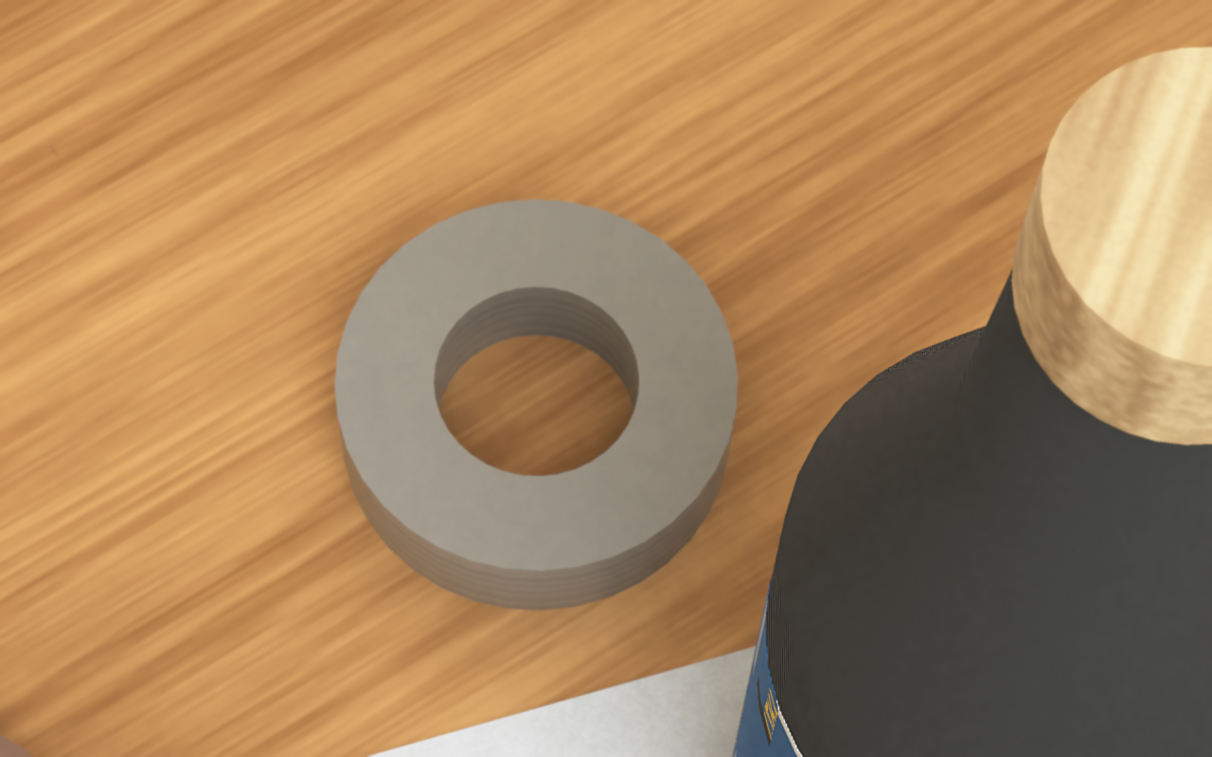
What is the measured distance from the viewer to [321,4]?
1.744 feet

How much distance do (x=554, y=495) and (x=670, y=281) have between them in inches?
1.60

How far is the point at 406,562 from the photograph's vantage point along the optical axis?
0.492 m

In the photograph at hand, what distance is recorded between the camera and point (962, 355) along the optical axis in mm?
320

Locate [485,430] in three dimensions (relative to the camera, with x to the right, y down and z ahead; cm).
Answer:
(-1.9, 0.8, 50.2)

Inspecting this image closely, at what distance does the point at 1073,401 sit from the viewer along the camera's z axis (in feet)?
0.901

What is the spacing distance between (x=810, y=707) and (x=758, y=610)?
0.474 feet

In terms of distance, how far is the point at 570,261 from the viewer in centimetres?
49.3

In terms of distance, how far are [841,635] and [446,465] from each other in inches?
6.05

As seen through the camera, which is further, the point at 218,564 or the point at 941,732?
the point at 218,564

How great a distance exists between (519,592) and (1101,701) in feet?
0.579

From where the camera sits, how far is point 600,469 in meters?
0.479

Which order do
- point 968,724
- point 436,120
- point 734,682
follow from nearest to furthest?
point 968,724 < point 734,682 < point 436,120

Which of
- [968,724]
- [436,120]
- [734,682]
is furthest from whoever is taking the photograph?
[436,120]

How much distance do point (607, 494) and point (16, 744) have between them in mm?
96

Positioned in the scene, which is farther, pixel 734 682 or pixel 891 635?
pixel 734 682

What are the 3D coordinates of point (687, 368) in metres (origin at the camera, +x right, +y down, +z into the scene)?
(0.013, -0.002, 0.486)

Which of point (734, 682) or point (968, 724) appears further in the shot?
point (734, 682)

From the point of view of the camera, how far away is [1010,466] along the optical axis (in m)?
0.293

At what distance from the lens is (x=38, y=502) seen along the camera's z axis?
49.5 centimetres

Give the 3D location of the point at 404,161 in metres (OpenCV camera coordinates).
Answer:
(-0.034, -0.036, 0.520)

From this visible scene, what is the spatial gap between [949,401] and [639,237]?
0.185 metres

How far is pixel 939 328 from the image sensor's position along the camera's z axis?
51.1 centimetres
